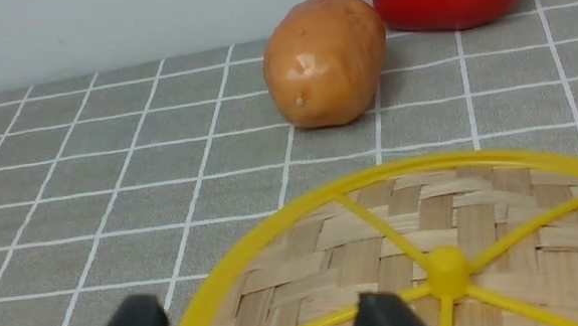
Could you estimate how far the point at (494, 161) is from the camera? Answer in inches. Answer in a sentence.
From the viewpoint of this photo, the point at (494, 161) is 15.3 in away.
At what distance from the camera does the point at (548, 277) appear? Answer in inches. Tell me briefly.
The point at (548, 277) is at a depth of 12.9 in.
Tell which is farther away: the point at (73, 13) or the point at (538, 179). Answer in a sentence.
Of the point at (73, 13) and the point at (538, 179), the one sitting further away is the point at (73, 13).
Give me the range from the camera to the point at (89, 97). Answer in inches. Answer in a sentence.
The camera is separated from the point at (89, 97) by 20.9 in.
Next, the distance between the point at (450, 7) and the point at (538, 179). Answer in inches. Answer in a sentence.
The real-world distance between the point at (450, 7) and the point at (538, 179) is approximately 5.4 in.
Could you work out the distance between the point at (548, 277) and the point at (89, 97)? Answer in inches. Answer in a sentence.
The segment joining the point at (548, 277) and the point at (89, 97) has a length of 11.8 in.
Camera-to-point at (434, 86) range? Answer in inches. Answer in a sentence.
In camera coordinates, the point at (434, 86) has a depth of 17.8 in.
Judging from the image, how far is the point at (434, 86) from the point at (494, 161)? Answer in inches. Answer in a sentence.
In the real scene, the point at (434, 86) and the point at (494, 161) are separated by 2.9 in, point to point.
